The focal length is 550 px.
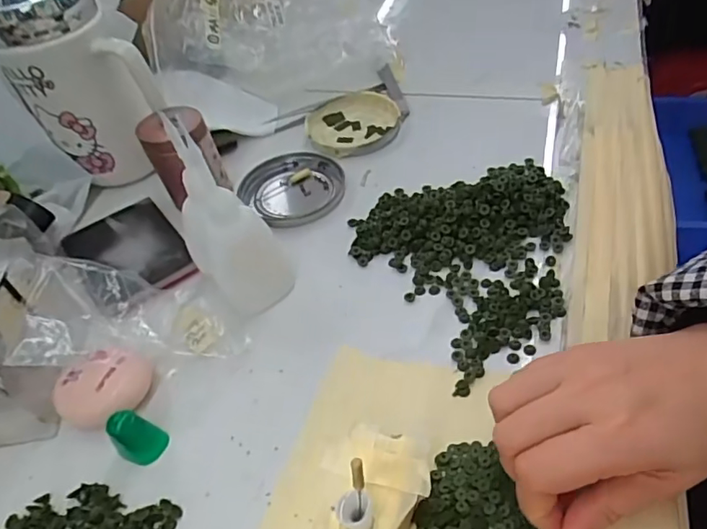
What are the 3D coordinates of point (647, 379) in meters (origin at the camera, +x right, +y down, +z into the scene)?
(0.125, 0.049, 0.217)

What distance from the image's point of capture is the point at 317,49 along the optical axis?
22.03 inches

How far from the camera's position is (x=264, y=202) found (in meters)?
0.442

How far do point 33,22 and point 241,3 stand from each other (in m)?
0.190

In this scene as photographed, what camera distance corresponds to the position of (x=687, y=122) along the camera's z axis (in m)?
1.004

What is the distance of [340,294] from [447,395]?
0.104 meters

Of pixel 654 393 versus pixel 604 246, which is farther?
pixel 604 246

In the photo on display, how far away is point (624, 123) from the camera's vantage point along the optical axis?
1.434 feet

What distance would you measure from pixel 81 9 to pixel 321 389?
1.023ft

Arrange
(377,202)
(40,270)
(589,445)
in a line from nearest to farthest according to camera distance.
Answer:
(589,445)
(40,270)
(377,202)

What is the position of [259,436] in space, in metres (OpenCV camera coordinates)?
(-0.049, 0.093, 0.302)

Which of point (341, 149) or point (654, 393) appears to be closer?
point (654, 393)

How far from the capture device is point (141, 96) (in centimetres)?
43.6

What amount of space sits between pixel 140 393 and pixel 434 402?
16.2cm

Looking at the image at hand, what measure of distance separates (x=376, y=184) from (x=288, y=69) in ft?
0.556

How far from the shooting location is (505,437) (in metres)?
0.237

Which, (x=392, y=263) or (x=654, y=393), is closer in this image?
(x=654, y=393)

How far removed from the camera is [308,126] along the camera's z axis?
0.495 meters

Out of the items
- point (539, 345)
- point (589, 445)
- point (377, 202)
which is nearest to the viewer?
point (589, 445)

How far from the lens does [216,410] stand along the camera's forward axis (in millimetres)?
319

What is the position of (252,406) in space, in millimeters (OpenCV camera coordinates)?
(-54, 80, 316)

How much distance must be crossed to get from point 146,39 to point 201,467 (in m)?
0.383

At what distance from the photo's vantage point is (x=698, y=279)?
0.793 feet
